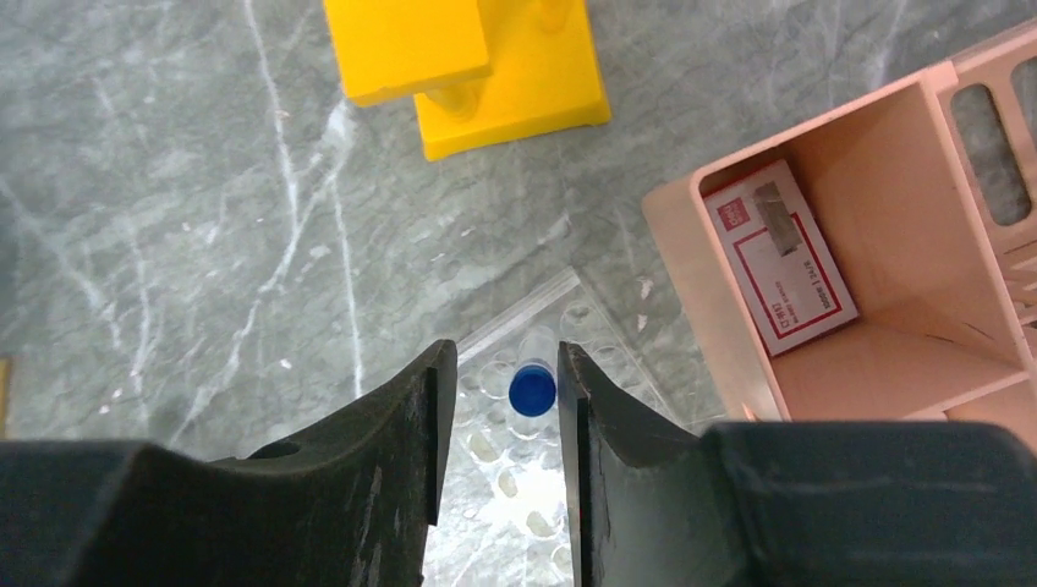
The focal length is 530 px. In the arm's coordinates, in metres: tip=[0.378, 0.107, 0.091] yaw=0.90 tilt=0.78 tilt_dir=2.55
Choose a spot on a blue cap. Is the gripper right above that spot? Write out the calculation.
Blue cap: at (531, 391)
Spot straight below the gripper: (530, 317)
Error right in the picture ≈ 0.007 m
Error up in the picture ≈ -0.009 m
Picture right, in the arm's axes = (cos(yaw), sin(yaw)) = (cos(0.90), sin(0.90)) = (0.622, 0.783)
Picture up, in the arm's axes = (-sin(yaw), cos(yaw)) = (-0.783, 0.622)
Move = error right * picture right + error up * picture up = 0.007 * (0.622, 0.783) + (-0.009) * (-0.783, 0.622) = (0.011, 0.000) m
Goal = tip + move = (0.378, 0.107) + (0.011, 0.000) = (0.389, 0.107) m
Length of the move = sqrt(0.011^2 + 0.000^2) = 0.011 m
Lined up (within 0.02 m)? 0.011 < 0.02, so yes
